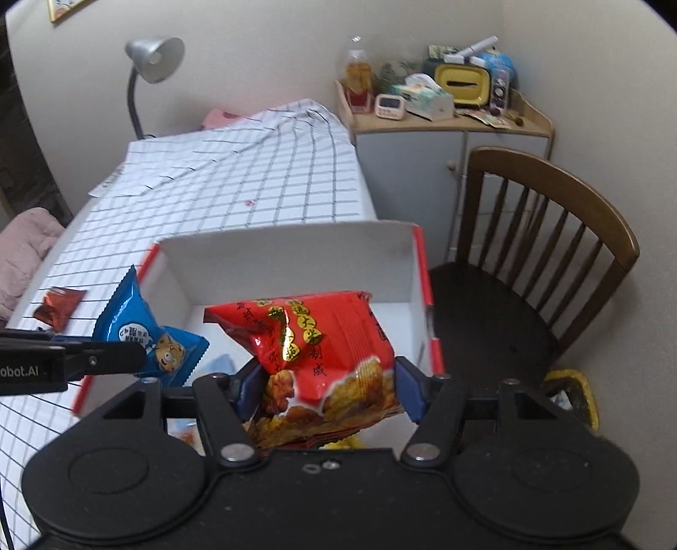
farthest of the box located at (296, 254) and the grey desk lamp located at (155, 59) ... the grey desk lamp
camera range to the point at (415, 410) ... 0.100 m
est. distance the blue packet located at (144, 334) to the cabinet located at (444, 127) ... 0.795 m
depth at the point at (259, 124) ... 0.795 m
